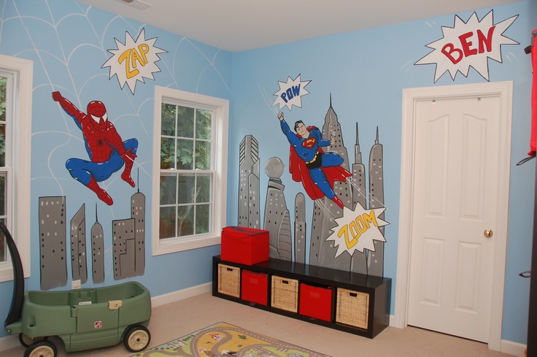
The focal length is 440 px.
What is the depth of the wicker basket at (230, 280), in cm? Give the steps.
Opposite edges: (228, 265), (228, 295)
True size ≈ 30.5 cm
Size in the image = 295 − 265 = 30 px
Distance from the camera = focal length × true size / size in the image = 440 × 30.5 / 30 = 447.3 cm
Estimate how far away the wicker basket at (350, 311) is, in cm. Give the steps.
Opposite edges: (353, 290), (353, 326)
True size ≈ 29.8 cm
Size in the image = 326 − 290 = 36 px
Distance from the camera = focal length × true size / size in the image = 440 × 29.8 / 36 = 364.2 cm
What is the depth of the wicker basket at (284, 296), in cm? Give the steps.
Opposite edges: (284, 277), (284, 310)
True size ≈ 30.0 cm
Size in the image = 310 − 277 = 33 px
Distance from the camera = focal length × true size / size in the image = 440 × 30.0 / 33 = 400.0 cm
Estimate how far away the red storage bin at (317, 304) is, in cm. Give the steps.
Opposite edges: (315, 286), (316, 319)
True size ≈ 28.4 cm
Size in the image = √((316 − 315)² + (319 − 286)²) = 33 px
Distance from the camera = focal length × true size / size in the image = 440 × 28.4 / 33 = 378.7 cm
